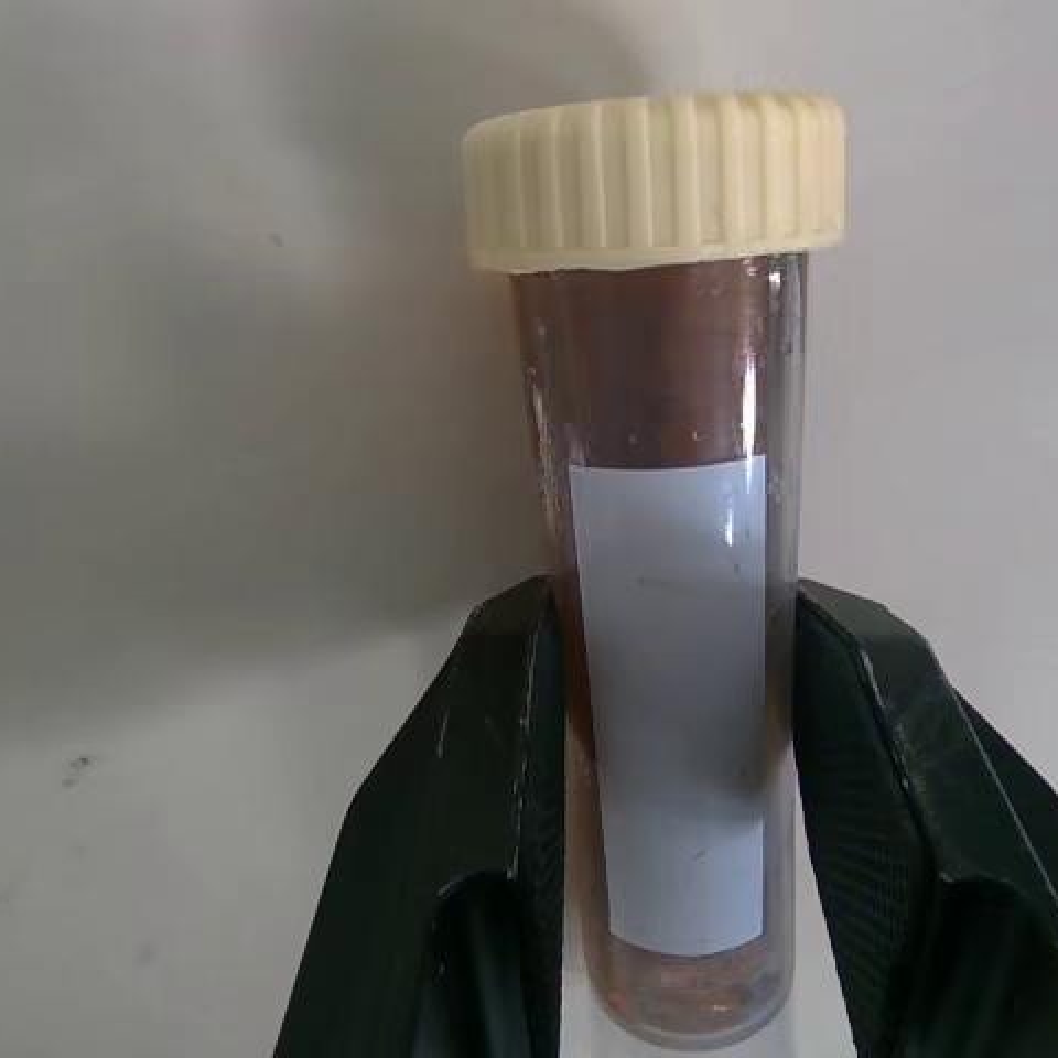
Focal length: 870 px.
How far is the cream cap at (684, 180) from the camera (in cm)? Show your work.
Actual size ~ 3.2 cm
Edges: (465, 193), (844, 171)
Apparent size = sqrt((844 - 465)**2 + (193 - 171)**2) = 380 px
Distance from the camera = focal length * actual size / apparent size = 870 * 3.2 / 380 = 7.3 cm
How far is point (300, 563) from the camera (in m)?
0.096
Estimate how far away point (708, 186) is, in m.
0.067
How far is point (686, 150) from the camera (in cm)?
6.6
